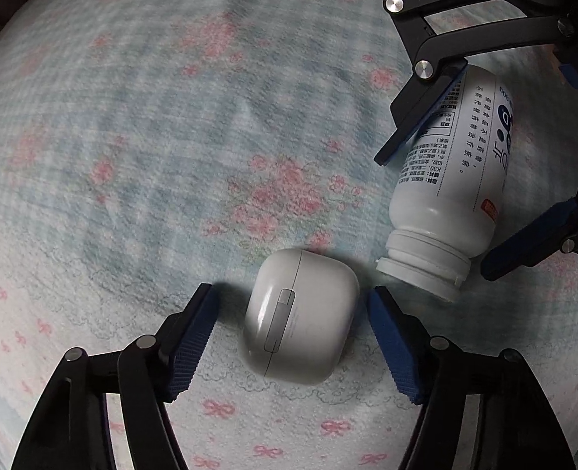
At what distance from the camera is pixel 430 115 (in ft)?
0.294

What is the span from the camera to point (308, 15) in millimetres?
125

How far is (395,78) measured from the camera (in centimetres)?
12.3

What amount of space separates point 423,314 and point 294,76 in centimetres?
13.6

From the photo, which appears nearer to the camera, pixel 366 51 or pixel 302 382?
pixel 302 382

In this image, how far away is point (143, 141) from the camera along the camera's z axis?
0.389 ft

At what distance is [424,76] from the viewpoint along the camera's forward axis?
0.078 meters

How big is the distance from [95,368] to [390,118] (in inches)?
6.58

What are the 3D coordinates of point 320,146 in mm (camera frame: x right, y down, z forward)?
(15, -41, 121)

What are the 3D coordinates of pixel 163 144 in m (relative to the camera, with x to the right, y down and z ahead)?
(-0.063, -0.044, 0.119)

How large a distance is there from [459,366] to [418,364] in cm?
1.3

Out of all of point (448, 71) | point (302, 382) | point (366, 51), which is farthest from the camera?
point (366, 51)

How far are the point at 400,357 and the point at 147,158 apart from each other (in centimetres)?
14.0

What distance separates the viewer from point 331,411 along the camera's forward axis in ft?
0.370

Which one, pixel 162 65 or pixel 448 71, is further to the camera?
pixel 162 65

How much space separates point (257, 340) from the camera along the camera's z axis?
101 mm

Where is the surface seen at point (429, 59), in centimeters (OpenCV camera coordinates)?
(5.2, -6.4, 7.3)

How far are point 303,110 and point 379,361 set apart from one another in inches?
4.99

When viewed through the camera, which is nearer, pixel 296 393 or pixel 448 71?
pixel 448 71

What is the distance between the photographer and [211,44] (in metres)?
0.123

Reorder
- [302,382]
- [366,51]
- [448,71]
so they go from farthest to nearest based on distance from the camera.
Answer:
1. [366,51]
2. [302,382]
3. [448,71]

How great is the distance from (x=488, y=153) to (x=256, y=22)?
145 millimetres

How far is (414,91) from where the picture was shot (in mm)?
86
